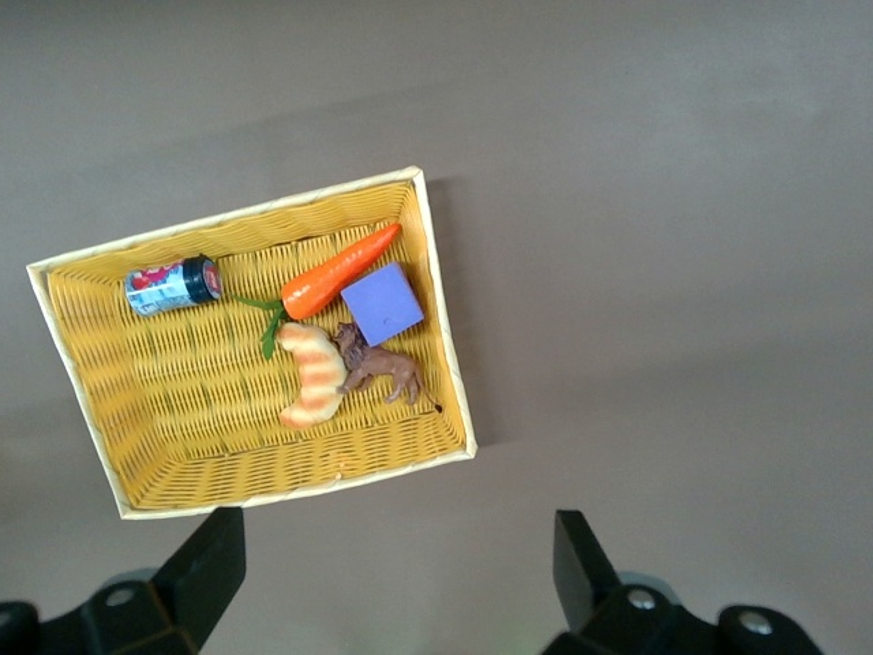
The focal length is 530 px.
From the tips of the fingers, how far forward along the approach axis is the small jar located at (186, 283)? 14.3 in
What translation, sideways and vertical only, points the jaws at the carrot located at (307, 294)? 4.7 in left / 2.1 in up
does the brown animal toy located at (364, 360) fall within 8.1 in of gripper tips No
How far sideways must you move the gripper to be aligned with the small jar located at (186, 283)? 9.2 in left
How far in front of the tool tip does the carrot located at (307, 294) sit along the approach axis, ignoring sideways offset? 14.8 in
